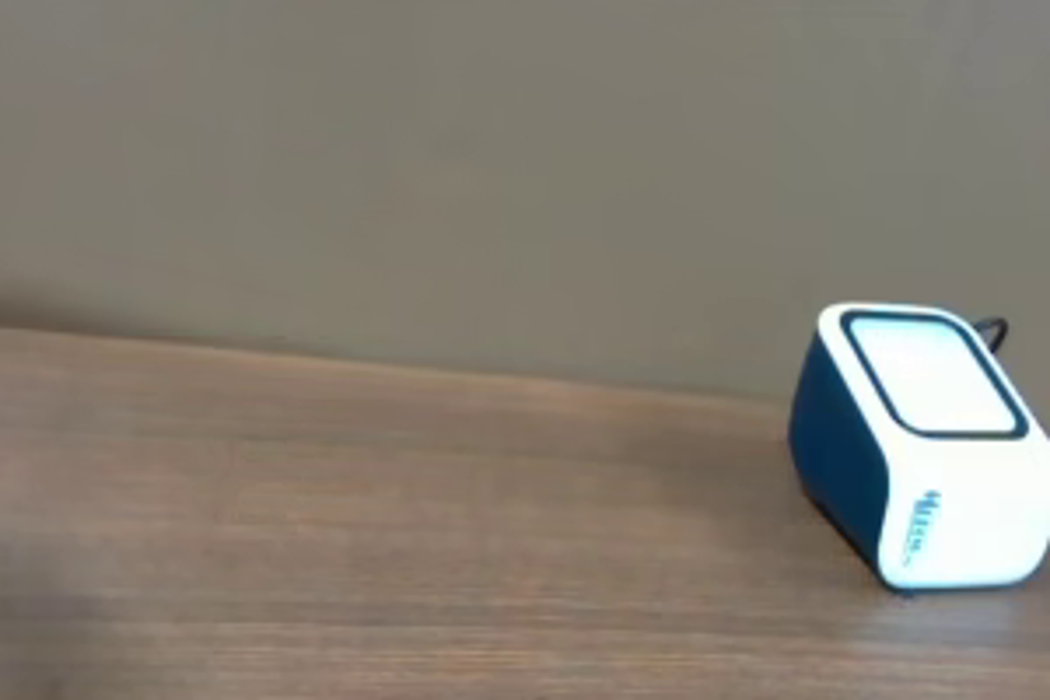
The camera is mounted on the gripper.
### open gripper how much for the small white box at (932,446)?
10.2 cm

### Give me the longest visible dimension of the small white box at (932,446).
14.4 cm

